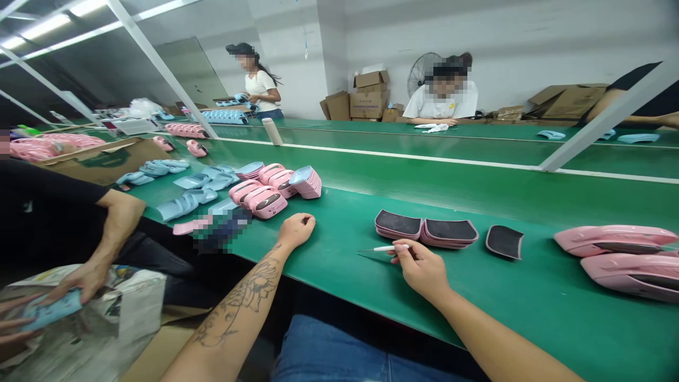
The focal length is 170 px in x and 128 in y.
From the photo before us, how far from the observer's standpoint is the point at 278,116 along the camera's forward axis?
192.3 centimetres

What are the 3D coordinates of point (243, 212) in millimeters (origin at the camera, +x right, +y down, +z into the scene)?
(-298, 86, 517)

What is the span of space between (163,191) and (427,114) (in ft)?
5.321

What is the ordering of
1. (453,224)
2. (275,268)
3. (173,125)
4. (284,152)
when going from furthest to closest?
(173,125) → (284,152) → (453,224) → (275,268)

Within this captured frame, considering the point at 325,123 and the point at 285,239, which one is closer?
the point at 285,239

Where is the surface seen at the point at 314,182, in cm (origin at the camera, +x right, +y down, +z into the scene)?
(-8.4, -4.1, 55.7)

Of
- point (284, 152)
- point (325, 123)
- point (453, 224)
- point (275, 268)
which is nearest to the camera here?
point (275, 268)

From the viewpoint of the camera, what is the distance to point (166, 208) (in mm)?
612

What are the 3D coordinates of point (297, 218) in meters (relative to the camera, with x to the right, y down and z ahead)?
(-0.114, 0.095, 0.451)

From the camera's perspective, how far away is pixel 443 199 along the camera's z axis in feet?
1.923

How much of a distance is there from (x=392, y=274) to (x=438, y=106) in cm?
137.5

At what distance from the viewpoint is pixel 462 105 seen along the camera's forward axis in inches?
43.57

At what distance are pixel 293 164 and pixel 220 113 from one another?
1.332 metres

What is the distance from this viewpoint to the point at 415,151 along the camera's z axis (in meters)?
1.422

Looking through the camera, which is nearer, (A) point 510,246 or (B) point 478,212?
(A) point 510,246

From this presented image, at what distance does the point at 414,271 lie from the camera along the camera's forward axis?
0.294m

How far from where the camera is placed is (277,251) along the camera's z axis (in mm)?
389

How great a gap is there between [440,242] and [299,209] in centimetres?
41.6

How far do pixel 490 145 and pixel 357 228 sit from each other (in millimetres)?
1289

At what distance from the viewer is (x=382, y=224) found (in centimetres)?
43.4

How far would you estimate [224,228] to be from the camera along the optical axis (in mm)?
498

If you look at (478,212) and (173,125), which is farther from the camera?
(173,125)

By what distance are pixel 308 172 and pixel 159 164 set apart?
2.844ft
